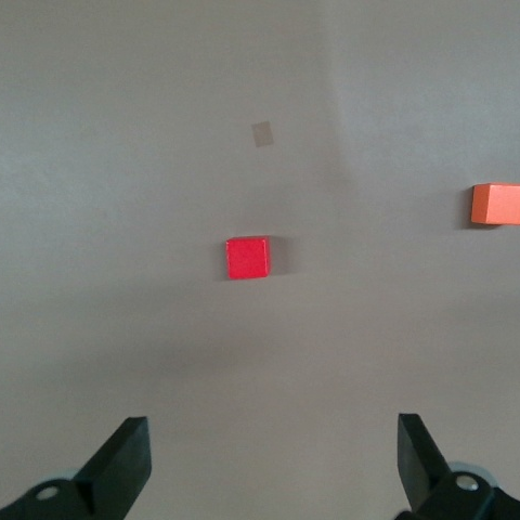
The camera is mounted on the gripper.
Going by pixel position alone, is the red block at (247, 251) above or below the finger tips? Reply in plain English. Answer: In the 2D image, the red block at (247, 251) is above the finger tips.
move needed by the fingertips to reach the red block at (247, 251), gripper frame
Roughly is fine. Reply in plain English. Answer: Reaching the red block at (247, 251) means the fingers travel 58 millimeters to the left, 47 millimeters up and 357 millimeters forward.
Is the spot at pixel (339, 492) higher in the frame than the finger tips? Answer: No.
